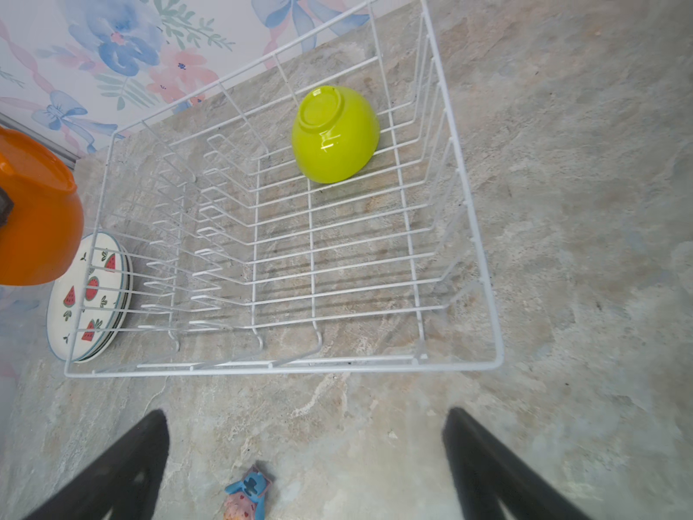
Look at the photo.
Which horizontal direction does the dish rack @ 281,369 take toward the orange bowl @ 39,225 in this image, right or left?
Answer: left
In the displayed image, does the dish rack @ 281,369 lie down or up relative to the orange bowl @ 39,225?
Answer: down
